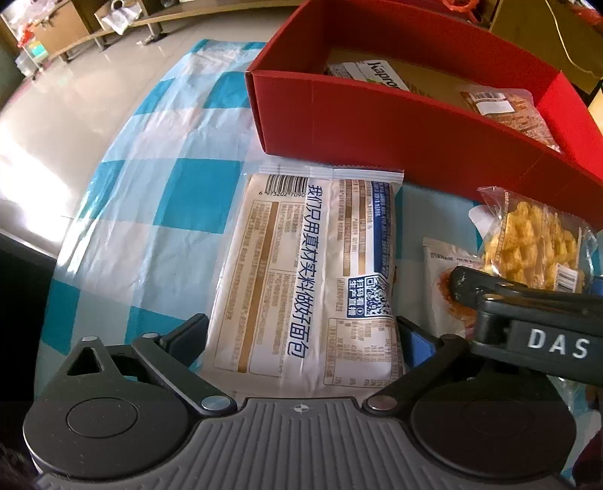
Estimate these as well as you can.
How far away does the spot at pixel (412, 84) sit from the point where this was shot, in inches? 8.5 in
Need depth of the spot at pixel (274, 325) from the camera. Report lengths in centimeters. 13.7 cm
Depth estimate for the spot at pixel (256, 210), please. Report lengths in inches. 6.7 in
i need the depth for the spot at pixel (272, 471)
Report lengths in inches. 1.6 in
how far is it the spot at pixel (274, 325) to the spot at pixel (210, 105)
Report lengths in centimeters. 19.0 cm
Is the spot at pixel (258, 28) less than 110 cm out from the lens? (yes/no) yes
